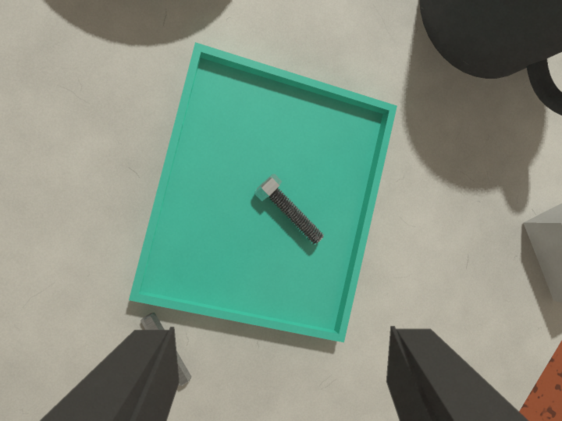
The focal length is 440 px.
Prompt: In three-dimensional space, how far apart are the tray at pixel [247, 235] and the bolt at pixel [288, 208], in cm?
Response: 2.5

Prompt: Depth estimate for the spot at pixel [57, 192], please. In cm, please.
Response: 20.9

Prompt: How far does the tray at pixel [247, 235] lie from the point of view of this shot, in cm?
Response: 22.4

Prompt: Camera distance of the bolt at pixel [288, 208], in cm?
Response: 21.9

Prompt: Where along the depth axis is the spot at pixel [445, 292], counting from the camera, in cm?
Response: 24.9

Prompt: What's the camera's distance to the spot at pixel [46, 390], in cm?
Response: 20.7

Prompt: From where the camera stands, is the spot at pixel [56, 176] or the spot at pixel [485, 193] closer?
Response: spot at pixel [56, 176]

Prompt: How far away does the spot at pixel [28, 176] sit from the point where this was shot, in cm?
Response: 20.7

